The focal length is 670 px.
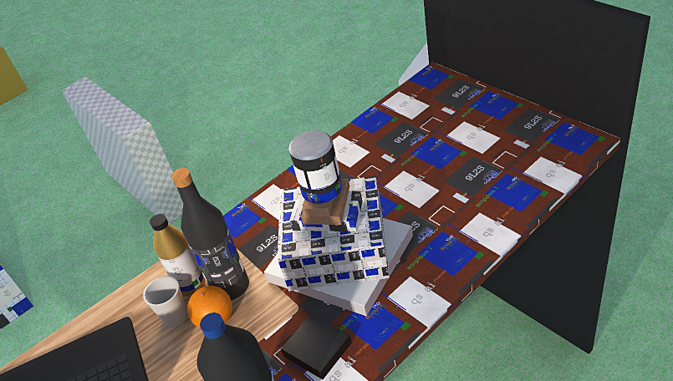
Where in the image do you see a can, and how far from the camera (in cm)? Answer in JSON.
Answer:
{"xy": [316, 166], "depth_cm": 110.1}

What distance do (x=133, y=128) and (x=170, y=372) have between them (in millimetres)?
1415

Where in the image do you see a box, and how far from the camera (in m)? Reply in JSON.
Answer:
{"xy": [316, 346], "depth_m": 1.161}

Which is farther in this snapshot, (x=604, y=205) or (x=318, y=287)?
(x=604, y=205)

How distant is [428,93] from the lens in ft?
5.444

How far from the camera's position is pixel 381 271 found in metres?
1.218

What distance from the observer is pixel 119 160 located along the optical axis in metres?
2.664

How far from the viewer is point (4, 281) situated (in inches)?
94.19

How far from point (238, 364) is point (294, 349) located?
27.6cm

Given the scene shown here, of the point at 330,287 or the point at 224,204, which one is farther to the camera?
the point at 224,204

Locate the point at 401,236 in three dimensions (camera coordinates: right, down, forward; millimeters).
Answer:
(126, 90, 1298)

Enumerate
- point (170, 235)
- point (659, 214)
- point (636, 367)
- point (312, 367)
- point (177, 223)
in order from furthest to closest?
point (177, 223) > point (659, 214) > point (636, 367) > point (170, 235) > point (312, 367)

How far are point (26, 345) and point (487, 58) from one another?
1.876m

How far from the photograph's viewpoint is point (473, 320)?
2159mm

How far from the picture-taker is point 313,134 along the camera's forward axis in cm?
113.0

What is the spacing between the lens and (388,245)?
1.289m

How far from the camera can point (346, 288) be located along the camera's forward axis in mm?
1231

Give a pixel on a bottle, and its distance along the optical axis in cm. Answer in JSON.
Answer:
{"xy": [232, 359], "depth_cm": 89.3}

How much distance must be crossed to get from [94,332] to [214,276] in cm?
26.1

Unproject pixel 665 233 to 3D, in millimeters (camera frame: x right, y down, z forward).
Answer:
(1116, 146, 2275)
